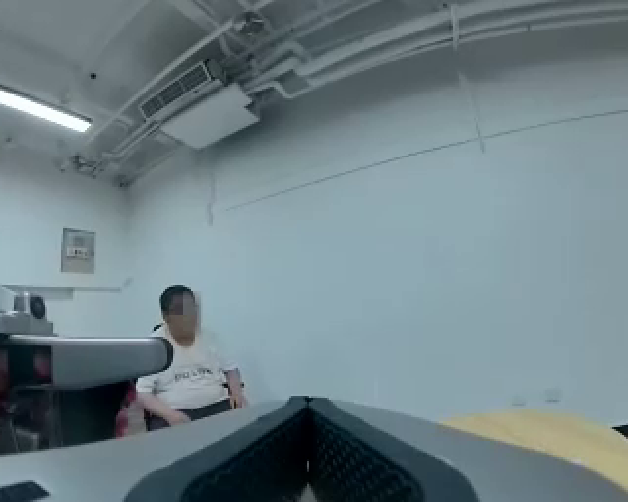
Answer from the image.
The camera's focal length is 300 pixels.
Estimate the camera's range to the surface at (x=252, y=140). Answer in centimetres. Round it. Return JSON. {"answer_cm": 281}
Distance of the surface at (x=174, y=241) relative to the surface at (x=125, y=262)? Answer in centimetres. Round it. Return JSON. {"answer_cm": 110}
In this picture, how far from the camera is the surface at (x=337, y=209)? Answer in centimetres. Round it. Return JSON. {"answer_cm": 230}
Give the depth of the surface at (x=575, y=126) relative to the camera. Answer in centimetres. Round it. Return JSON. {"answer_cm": 155}
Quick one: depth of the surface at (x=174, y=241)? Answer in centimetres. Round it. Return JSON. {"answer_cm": 318}
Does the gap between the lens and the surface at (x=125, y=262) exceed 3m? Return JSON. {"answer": true}
